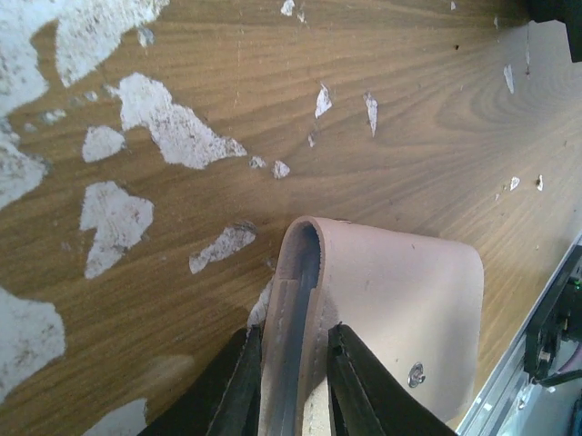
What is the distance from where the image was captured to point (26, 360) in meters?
0.063

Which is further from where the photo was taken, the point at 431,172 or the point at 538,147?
the point at 538,147

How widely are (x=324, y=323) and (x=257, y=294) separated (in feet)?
0.064

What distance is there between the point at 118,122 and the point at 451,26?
144 millimetres

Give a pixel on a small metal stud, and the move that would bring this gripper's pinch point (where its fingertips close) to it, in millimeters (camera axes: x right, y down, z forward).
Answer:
(416, 372), offset (47, 23, 39)

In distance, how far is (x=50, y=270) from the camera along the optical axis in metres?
0.063

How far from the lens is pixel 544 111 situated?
0.860 feet

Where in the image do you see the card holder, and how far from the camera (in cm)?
[400, 300], 12.0 cm

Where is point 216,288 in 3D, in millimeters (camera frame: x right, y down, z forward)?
(-18, 16, 88)

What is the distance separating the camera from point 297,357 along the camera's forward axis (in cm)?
10.8

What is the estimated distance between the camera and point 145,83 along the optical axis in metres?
0.070

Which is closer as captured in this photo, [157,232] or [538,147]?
[157,232]

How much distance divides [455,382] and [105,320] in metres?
0.152

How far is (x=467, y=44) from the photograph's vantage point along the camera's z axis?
0.530ft

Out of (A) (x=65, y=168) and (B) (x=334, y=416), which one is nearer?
(A) (x=65, y=168)

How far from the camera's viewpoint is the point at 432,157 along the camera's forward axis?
6.05 inches

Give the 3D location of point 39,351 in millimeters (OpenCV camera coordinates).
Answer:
(-46, 24, 64)

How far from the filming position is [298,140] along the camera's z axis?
10.0cm

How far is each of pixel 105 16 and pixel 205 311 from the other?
0.211 ft
